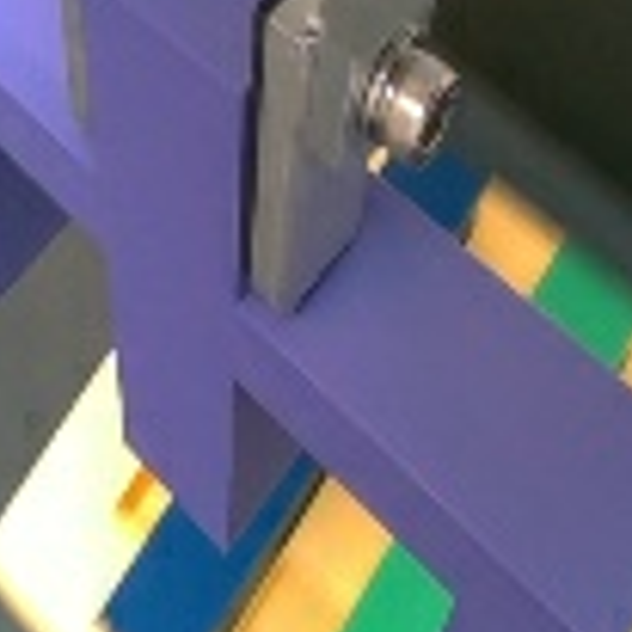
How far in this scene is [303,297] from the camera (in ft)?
0.487

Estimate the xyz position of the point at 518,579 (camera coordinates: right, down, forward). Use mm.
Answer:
(26, 27, 133)

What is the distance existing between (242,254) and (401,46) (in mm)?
38

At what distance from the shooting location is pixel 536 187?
1.611 feet

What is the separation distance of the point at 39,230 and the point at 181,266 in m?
0.089

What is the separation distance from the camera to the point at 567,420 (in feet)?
0.469

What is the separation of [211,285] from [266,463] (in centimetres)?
5.0

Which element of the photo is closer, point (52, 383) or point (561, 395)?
point (561, 395)

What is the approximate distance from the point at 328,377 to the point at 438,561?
2.6 cm

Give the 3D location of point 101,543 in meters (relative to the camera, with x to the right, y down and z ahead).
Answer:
(-0.088, 0.070, 0.383)

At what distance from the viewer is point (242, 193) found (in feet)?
0.438

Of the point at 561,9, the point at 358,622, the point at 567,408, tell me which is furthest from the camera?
the point at 561,9

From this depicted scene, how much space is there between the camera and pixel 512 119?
0.500 meters

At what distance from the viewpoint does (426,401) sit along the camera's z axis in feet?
0.468

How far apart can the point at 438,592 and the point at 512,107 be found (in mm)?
217

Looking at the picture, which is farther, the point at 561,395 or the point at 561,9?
the point at 561,9

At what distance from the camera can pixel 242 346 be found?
0.501 feet

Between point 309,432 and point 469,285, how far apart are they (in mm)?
29

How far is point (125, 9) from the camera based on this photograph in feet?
0.419

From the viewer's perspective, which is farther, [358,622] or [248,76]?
[358,622]

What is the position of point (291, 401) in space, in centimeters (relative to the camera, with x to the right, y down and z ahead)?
(-0.4, 1.0, 15.1)

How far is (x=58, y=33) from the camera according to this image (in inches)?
6.65

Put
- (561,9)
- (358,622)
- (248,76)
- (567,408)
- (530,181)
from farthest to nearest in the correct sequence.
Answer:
(530,181)
(561,9)
(358,622)
(567,408)
(248,76)
